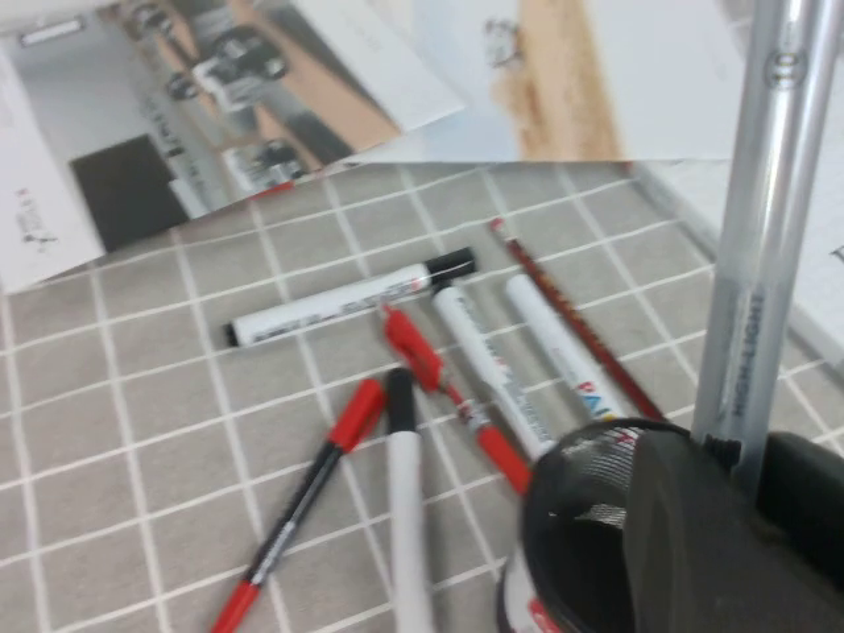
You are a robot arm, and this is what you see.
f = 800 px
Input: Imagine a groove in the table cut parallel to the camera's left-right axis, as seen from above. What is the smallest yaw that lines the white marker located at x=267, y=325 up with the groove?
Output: 24 deg.
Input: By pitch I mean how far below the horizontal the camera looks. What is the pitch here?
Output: 55 deg.
